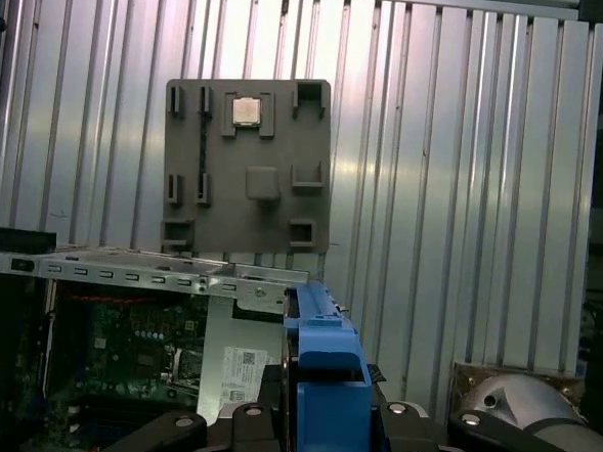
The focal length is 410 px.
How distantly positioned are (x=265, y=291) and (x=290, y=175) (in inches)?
8.07

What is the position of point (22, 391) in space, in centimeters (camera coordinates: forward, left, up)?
(48.0, 34.1, -20.2)

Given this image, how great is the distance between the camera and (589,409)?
1.331 meters

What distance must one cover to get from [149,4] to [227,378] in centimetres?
47.4

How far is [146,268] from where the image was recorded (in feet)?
1.129

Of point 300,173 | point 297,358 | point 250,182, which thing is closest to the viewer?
point 297,358

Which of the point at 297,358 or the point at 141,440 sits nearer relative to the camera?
the point at 141,440

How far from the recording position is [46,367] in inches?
16.37

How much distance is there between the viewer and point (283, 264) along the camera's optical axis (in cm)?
51.3

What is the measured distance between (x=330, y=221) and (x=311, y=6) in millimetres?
281

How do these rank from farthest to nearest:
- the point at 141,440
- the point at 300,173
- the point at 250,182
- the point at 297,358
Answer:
the point at 300,173
the point at 250,182
the point at 297,358
the point at 141,440

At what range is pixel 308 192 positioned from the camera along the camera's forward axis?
50.7 centimetres

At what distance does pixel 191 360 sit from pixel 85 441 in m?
0.160

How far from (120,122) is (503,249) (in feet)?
1.696

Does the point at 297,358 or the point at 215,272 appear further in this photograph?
the point at 215,272

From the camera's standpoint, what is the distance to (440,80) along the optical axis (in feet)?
1.728

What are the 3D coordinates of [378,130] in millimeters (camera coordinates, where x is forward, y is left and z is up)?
(523, -98, 123)

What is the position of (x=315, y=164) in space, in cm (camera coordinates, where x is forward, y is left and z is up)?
(50.8, -1.8, 7.7)

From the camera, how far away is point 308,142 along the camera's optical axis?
0.509m

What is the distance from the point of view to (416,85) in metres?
0.526

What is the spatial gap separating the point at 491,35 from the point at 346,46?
19.0 cm

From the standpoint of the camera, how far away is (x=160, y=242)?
50.8 cm

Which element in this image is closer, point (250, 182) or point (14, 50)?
point (250, 182)
